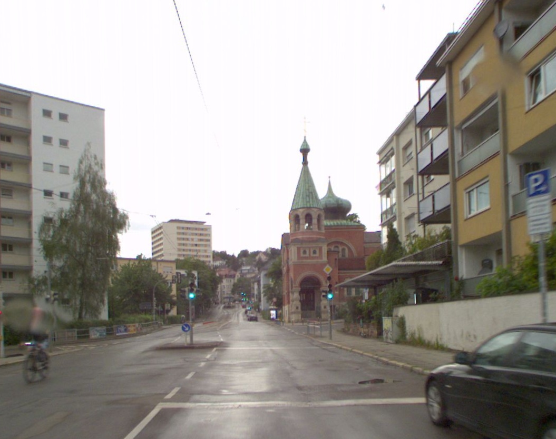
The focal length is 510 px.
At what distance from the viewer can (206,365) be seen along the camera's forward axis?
47.9ft

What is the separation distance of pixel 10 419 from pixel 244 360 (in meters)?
9.41

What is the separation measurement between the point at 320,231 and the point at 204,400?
60868 millimetres

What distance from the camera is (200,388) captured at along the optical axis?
9.95 m

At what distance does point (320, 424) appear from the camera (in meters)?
6.57

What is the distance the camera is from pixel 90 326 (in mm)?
43941

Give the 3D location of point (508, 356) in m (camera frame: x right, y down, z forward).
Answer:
(2.34, 1.40, 5.23)

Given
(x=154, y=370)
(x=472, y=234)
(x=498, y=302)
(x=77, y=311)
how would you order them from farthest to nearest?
(x=77, y=311) > (x=472, y=234) > (x=498, y=302) > (x=154, y=370)

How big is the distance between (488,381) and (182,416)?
4.10 meters

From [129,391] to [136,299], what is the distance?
6798 cm

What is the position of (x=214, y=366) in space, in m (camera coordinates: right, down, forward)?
(-1.86, 4.18, 14.16)

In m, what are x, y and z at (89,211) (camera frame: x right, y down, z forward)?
(-17.60, -0.58, 47.32)

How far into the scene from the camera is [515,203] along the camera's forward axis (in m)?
20.5

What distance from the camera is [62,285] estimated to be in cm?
4452

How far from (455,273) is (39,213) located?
138 ft

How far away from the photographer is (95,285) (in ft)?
155

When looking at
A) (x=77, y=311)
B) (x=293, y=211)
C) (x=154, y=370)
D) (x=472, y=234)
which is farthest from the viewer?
(x=293, y=211)

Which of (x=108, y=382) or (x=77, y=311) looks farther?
(x=77, y=311)

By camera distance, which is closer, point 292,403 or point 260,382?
point 292,403

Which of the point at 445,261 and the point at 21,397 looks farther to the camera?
the point at 445,261

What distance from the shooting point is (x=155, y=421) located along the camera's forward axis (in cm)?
658

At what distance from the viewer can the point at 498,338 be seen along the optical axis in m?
5.55

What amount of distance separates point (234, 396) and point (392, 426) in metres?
3.48
